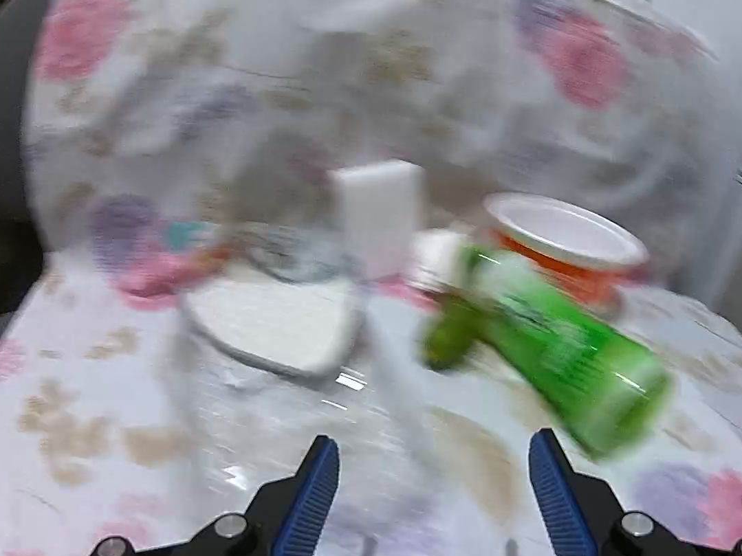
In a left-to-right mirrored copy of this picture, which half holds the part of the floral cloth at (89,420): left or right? right
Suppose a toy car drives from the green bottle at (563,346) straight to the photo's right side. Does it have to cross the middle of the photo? no
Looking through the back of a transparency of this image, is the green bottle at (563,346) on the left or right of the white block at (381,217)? left
